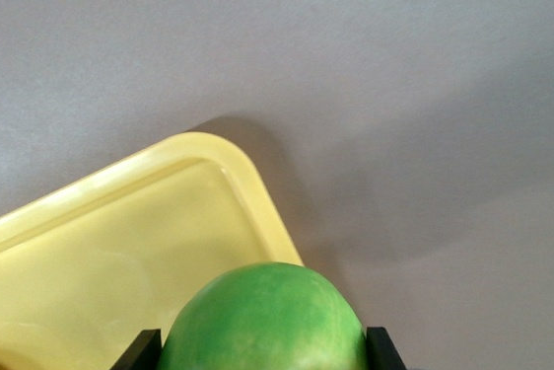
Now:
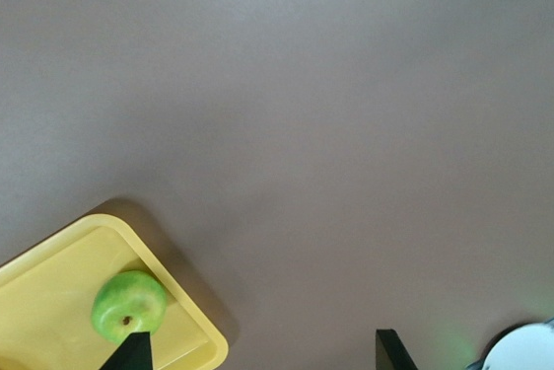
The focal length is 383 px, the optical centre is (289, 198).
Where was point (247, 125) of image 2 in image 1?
[513, 5]
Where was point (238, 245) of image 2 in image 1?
[422, 242]
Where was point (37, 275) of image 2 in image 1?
[78, 235]
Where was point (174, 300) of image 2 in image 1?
hidden
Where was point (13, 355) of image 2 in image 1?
[26, 355]
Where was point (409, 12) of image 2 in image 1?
out of view
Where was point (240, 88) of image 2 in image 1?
out of view
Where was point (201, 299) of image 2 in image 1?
hidden
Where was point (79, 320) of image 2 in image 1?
[132, 321]
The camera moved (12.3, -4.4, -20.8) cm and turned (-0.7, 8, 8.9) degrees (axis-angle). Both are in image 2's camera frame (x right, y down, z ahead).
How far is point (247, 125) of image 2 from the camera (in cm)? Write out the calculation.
Match in image 1: (513, 5)
Lens distortion: small
Without the rotation = (513, 5) rotated by (0.7, -8, -8.9) degrees = (417, -15)
Disparity in x = 417 - 247 = 170 px
Pixels from centre = 417 - 289 = 128 px
Depth = (focal length * move right - pixels from centre * move ahead) / disparity = (383 * 12.3 - 128 * (-20.8)) / 170 = (4710.9 - (-2662.4)) / 170 = 7373.3 / 170 = 43.4 cm
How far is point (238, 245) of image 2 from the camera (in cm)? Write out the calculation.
Match in image 1: (422, 242)
Lens distortion: small
Without the rotation = (422, 242) rotated by (0.7, -8, -8.9) degrees = (369, 219)
Disparity in x = 369 - 238 = 131 px
Pixels from centre = 369 - 289 = 80 px
Depth = (focal length * move right - pixels from centre * move ahead) / disparity = (383 * 12.3 - 80 * (-20.8)) / 131 = (4710.9 - (-1664)) / 131 = 6374.9 / 131 = 48.7 cm
